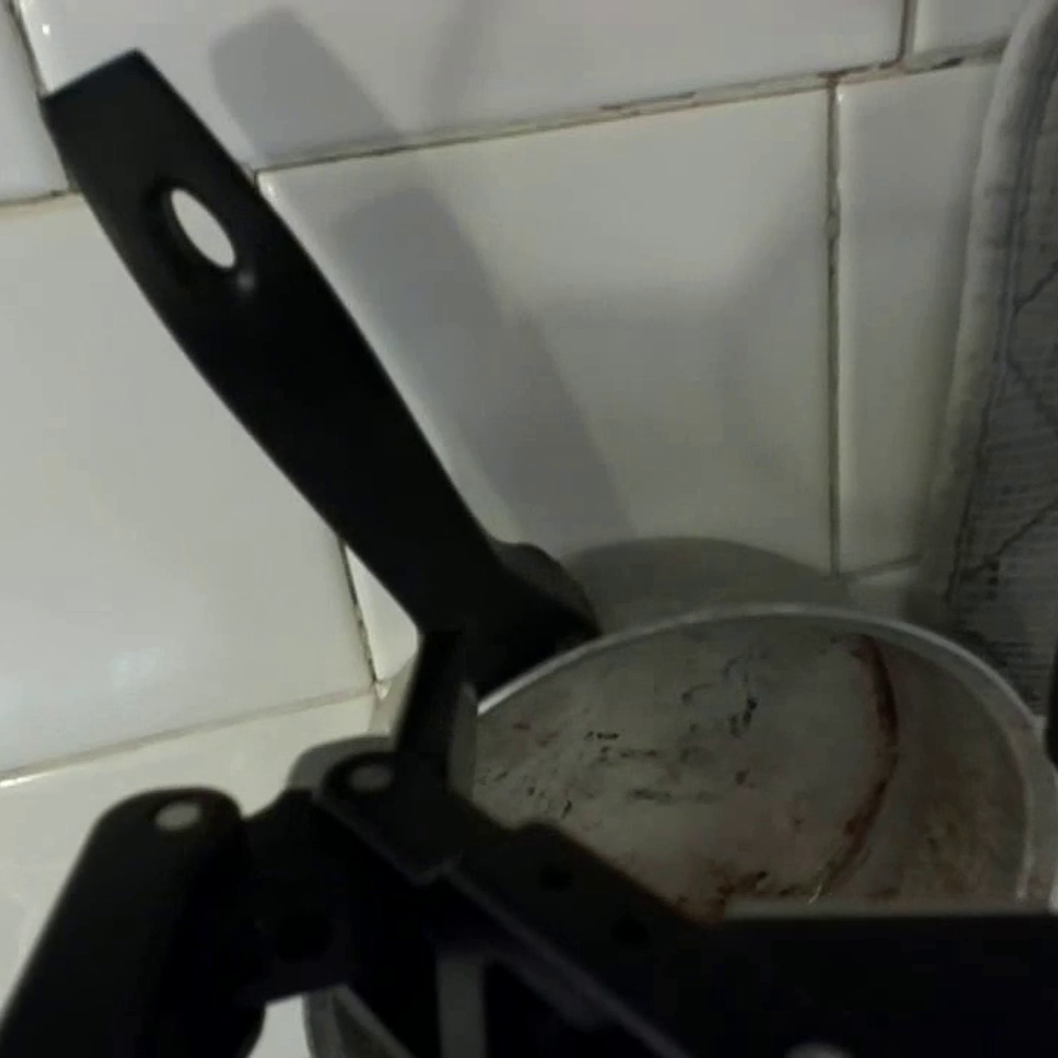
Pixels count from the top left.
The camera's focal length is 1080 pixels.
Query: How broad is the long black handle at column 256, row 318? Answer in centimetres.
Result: 2.2 centimetres
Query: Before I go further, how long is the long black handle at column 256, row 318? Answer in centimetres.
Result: 11.1 centimetres
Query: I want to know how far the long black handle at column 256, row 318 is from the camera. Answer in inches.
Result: 5.9 inches
